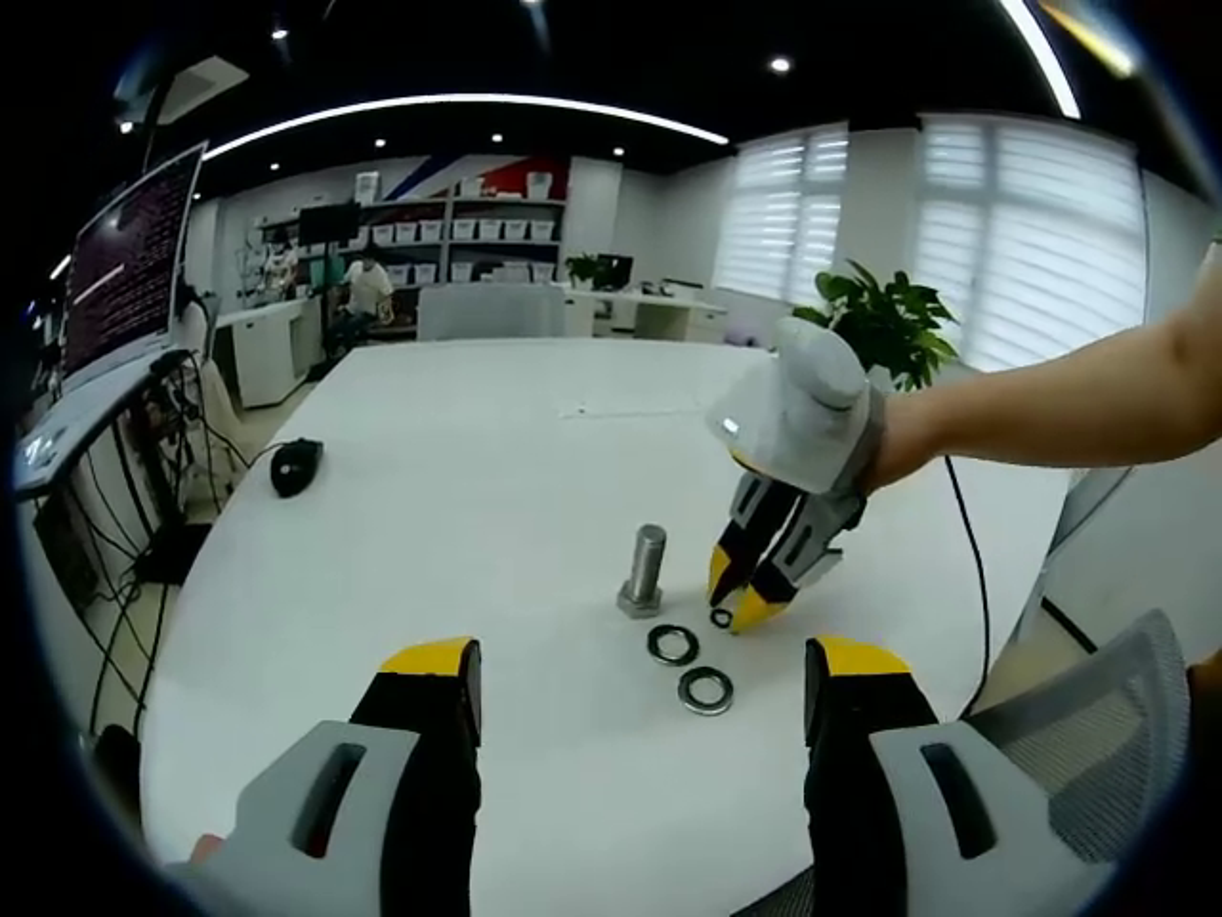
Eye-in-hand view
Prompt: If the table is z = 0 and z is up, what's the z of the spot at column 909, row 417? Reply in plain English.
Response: Relative to the table, the height of the spot at column 909, row 417 is 17.6 centimeters.

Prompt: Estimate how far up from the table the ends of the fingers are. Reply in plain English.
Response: The fingertips are 11.3 centimeters off the table.

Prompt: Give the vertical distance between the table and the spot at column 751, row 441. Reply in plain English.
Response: Measured up from the table, the spot at column 751, row 441 is at 15.2 centimeters.

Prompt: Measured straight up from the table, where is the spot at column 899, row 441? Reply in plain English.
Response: Measured up from the table, the spot at column 899, row 441 is at 16.3 centimeters.

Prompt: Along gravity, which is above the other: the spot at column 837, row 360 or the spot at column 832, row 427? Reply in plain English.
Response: Of the spot at column 837, row 360 and the spot at column 832, row 427, the spot at column 837, row 360 is higher.

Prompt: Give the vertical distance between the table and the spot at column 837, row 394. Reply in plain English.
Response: Relative to the table, the height of the spot at column 837, row 394 is 18.6 centimeters.

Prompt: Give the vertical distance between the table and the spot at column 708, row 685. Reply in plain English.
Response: Relative to the table, the height of the spot at column 708, row 685 is 0.0 centimeters.

